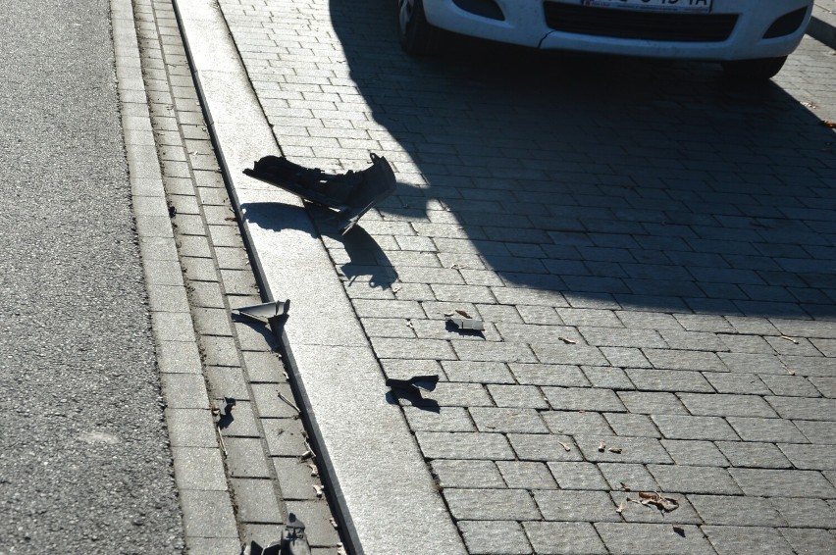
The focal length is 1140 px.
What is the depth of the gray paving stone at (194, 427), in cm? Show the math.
Opposite edges: (167, 427), (214, 427)
True span ≈ 17.6 cm
Span in pixels = 214 − 167 = 47 px
Distance = focal length × true span ÷ span in pixels = 1140 × 17.6 ÷ 47 = 426.9 cm
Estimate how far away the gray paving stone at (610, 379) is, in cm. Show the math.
Opposite edges: (581, 367), (633, 388)
True span ≈ 24.5 cm
Span in pixels = √((633 − 581)² + (388 − 367)²) = 56 px
Distance = focal length × true span ÷ span in pixels = 1140 × 24.5 ÷ 56 = 498.8 cm
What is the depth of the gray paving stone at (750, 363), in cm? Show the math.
Opposite edges: (718, 354), (789, 373)
True span ≈ 33.7 cm
Span in pixels = √((789 − 718)² + (373 − 354)²) = 73 px
Distance = focal length × true span ÷ span in pixels = 1140 × 33.7 ÷ 73 = 526.3 cm
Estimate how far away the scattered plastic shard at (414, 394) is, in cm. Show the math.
Opposite edges: (385, 382), (438, 382)
True span ≈ 21.3 cm
Span in pixels = 438 − 385 = 53 px
Distance = focal length × true span ÷ span in pixels = 1140 × 21.3 ÷ 53 = 458.2 cm
